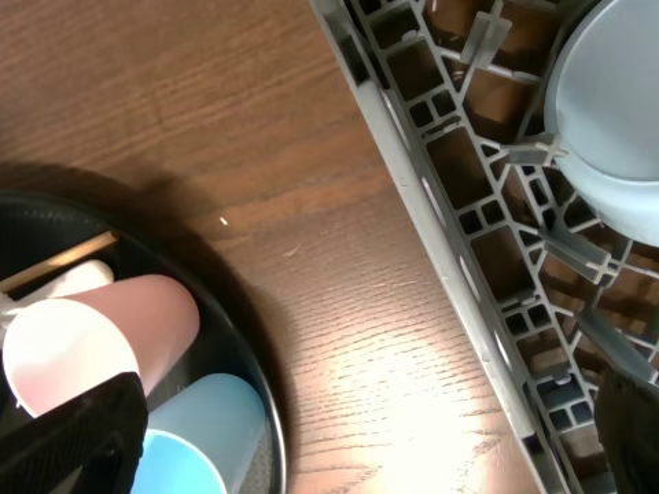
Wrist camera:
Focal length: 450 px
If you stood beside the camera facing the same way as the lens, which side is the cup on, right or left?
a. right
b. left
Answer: b
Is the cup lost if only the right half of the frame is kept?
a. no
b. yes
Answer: b
